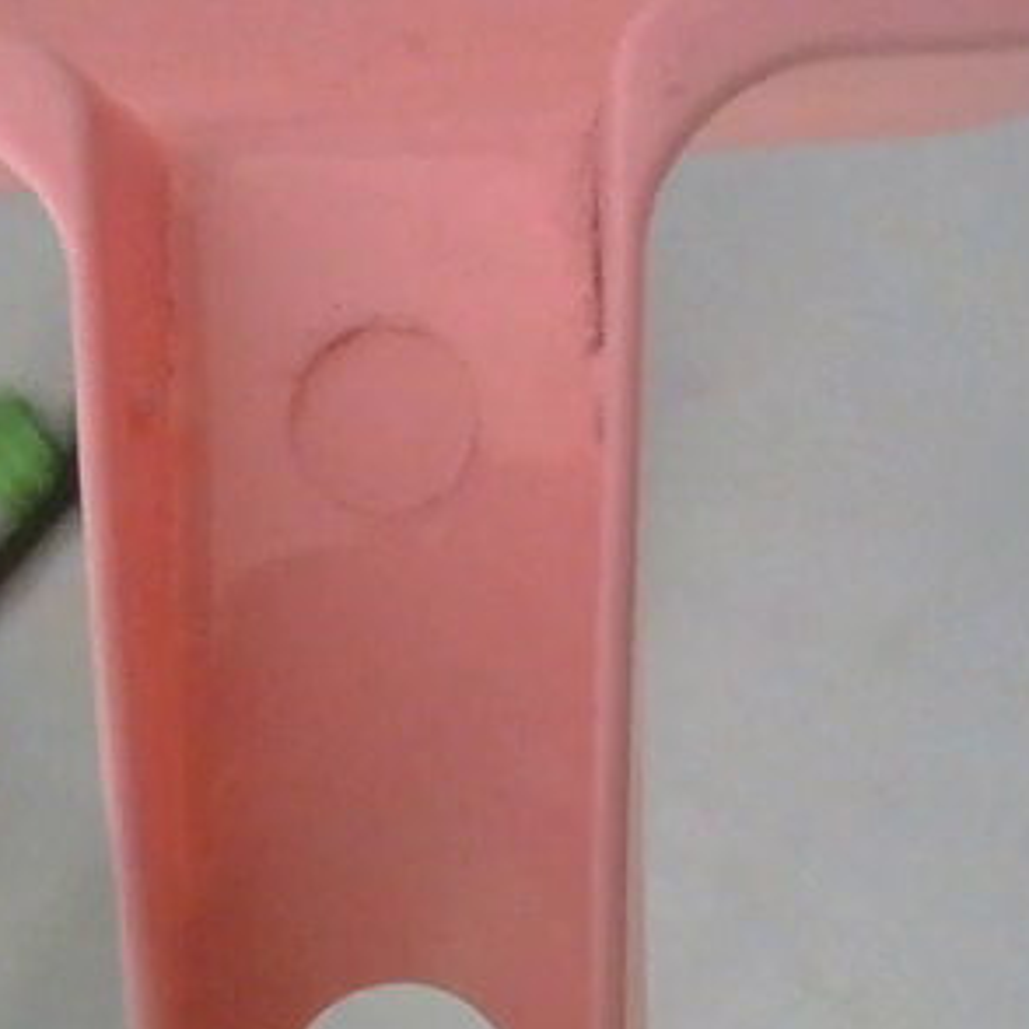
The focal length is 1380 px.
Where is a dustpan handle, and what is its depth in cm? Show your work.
Pixel: (358, 362)
Edge pixels: (118, 808), (629, 806)
Apparent span = √((629 − 118)² + (808 − 806)²) = 511 px
Physical span ≈ 2.6 cm
Distance = focal length × physical span / apparent span = 1380 × 2.6 / 511 = 7.0 cm
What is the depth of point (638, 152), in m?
0.060
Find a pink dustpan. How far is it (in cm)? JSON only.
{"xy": [344, 78], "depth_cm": 10.0}
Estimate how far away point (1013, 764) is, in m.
0.356
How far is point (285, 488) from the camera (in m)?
0.071
